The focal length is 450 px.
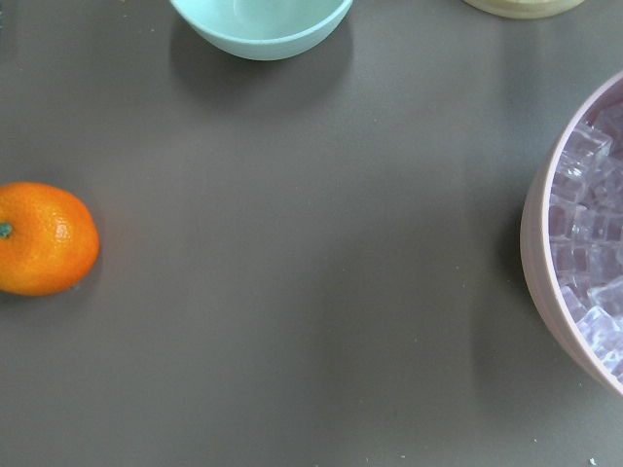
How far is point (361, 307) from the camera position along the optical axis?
0.307 m

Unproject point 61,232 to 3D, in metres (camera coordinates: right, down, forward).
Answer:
(-0.151, 0.000, 0.271)

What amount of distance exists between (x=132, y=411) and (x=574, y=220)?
0.310 m

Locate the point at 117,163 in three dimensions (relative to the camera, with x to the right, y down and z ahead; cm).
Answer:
(-14.1, -4.9, 32.5)

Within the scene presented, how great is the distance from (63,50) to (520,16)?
0.344m

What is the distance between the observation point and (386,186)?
31.9cm

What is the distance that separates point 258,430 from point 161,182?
0.183 m

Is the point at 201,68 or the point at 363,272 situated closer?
the point at 363,272

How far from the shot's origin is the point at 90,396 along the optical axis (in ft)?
0.987

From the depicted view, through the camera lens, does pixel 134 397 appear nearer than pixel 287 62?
Yes

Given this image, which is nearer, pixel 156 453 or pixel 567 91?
pixel 156 453

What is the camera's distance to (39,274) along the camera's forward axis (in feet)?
0.875

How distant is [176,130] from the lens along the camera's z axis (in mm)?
328

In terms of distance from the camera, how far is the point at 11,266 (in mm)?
261

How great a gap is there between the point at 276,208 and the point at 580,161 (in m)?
0.191

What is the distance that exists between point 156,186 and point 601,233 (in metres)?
0.296

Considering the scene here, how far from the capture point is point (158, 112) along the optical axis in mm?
331

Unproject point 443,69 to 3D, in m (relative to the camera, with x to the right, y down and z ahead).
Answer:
(0.096, -0.120, 0.332)

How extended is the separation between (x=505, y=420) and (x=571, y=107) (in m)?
0.225

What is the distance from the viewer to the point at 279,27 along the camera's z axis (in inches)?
13.23

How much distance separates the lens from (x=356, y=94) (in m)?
0.330
